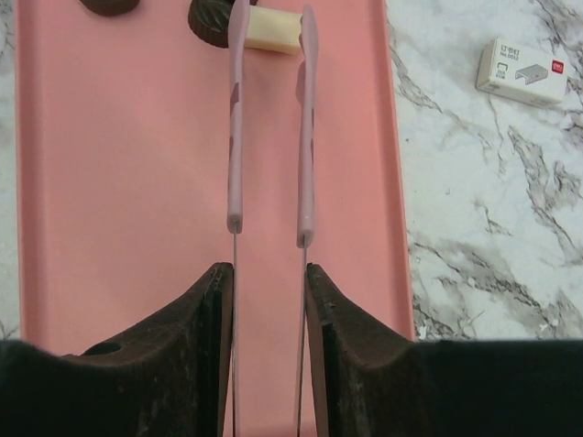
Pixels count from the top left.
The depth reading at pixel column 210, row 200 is 0.24m.
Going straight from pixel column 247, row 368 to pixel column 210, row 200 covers 0.10m.
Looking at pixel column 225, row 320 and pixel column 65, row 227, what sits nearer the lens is pixel column 225, row 320.
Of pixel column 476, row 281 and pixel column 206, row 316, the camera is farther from pixel column 476, row 281.
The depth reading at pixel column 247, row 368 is 0.23m.
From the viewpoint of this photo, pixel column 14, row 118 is 0.23m away.
